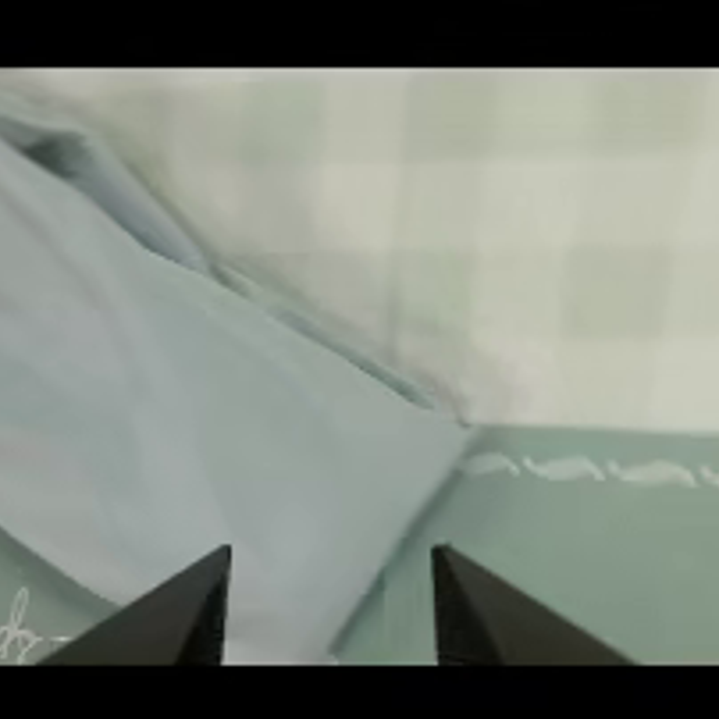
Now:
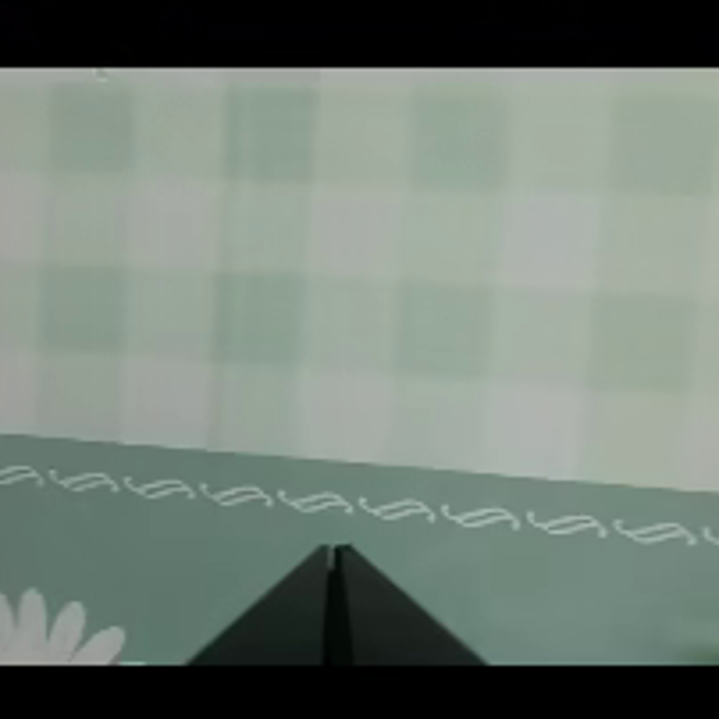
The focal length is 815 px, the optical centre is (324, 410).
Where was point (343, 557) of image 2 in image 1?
on the gripper
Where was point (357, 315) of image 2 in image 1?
[544, 268]
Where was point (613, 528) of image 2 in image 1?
out of view
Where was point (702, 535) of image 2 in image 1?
out of view
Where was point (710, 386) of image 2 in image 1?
out of view
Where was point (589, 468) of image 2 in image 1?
out of view
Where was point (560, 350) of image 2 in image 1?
out of view
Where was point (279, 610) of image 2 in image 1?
on the gripper
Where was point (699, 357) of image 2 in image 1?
out of view
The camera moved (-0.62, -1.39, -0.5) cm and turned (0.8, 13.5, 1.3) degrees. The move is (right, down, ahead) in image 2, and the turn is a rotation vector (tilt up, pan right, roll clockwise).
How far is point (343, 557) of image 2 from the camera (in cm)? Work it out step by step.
In image 1: it moves with the camera, so can't triangulate
Depth by eye ≈ 18.6 cm
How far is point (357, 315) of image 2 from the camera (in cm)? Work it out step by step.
In image 1: (544, 268)
Lens distortion: small
With the camera's turn undone = (544, 268) rotated by (-0.8, -13.5, -1.3) degrees = (344, 282)
Shift in y = 282 − 315 = -33 px
Pixels from centre = 282 − 410 = -128 px
Depth = (focal length × move down − pixels from centre × move ahead) ÷ shift = (815 × (-1.39) − (-128) × (-0.5)) ÷ (-33) = (-1132.85 − 64) ÷ (-33) = -1196.85 ÷ (-33) = 36.3 cm
